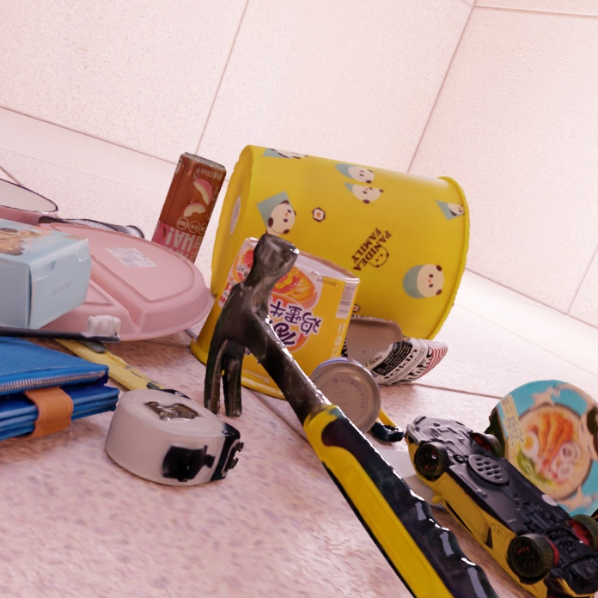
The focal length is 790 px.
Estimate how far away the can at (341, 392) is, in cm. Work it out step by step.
Edges: (318, 365), (376, 421)
Actual size ≈ 6.0 cm
Size in the image = √((376 - 318)² + (421 - 365)²) = 81 px
Distance = focal length · actual size / size in the image = 790 · 6.0 / 81 = 58.5 cm
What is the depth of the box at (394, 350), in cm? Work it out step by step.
Edges: (350, 318), (443, 358)
Actual size ≈ 10.6 cm
Size in the image = √((443 - 350)² + (358 - 318)²) = 101 px
Distance = focal length · actual size / size in the image = 790 · 10.6 / 101 = 82.9 cm
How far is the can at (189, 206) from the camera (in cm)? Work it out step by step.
Edges: (204, 158), (172, 250)
Actual size ≈ 11.5 cm
Size in the image = √((204 - 172)² + (250 - 158)²) = 97 px
Distance = focal length · actual size / size in the image = 790 · 11.5 / 97 = 93.7 cm
